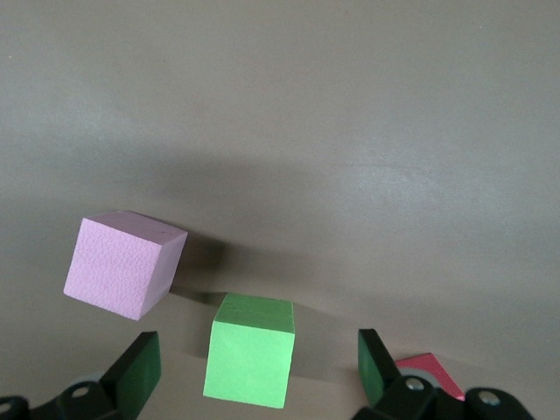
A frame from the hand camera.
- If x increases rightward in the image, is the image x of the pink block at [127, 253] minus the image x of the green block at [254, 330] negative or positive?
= negative
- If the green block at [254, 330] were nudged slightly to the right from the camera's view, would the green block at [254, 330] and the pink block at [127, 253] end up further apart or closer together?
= further apart
